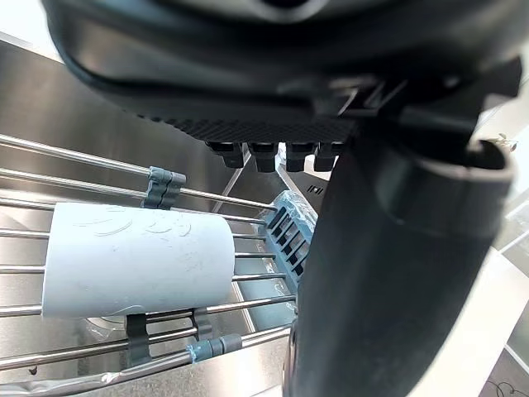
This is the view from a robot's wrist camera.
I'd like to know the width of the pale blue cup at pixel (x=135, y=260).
about 3.0 in
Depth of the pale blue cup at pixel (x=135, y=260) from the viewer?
about 6.8 in
